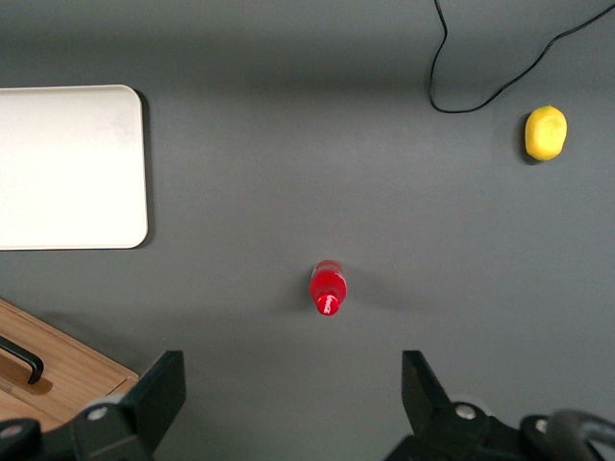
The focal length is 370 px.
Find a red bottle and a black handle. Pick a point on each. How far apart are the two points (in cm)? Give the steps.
Red bottle: pixel (328, 287), depth ≈ 46.7 cm
Black handle: pixel (26, 356), depth ≈ 51.0 cm
Offset across the image ≈ 43.0 cm
Depth offset = 51.0 − 46.7 = 4.3 cm
Total distance = √(offset across the image² + depth offset²) = √(43.0² + 4.3²) = 43.2 cm
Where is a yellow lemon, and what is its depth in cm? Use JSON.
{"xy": [545, 133], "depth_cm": 55.7}
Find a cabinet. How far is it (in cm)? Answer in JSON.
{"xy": [67, 385], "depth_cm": 54.0}
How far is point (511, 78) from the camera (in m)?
0.593
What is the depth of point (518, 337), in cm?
62.5
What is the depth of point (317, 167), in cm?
61.0
